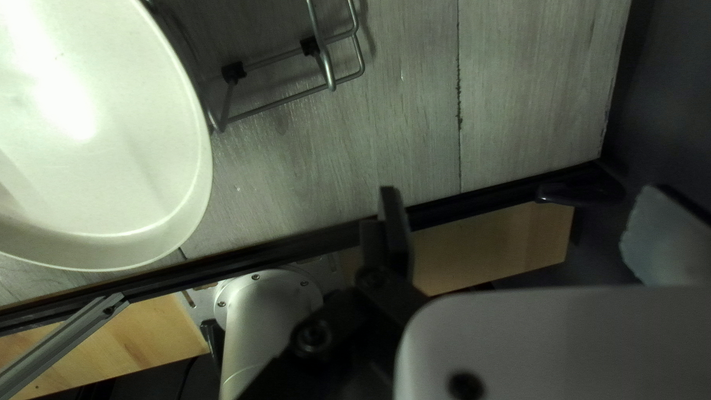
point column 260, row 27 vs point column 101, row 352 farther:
point column 101, row 352
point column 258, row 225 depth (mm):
420
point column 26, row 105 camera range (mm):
245
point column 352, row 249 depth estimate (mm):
459
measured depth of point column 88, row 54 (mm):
221
